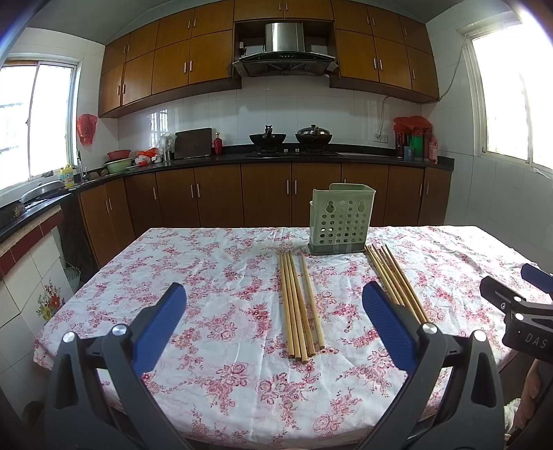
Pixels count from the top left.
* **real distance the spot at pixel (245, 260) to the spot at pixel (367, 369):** 0.32 m.
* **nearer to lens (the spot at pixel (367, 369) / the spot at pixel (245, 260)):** The spot at pixel (367, 369).
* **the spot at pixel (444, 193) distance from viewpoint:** 1.53 m.
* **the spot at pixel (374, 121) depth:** 1.88 m.
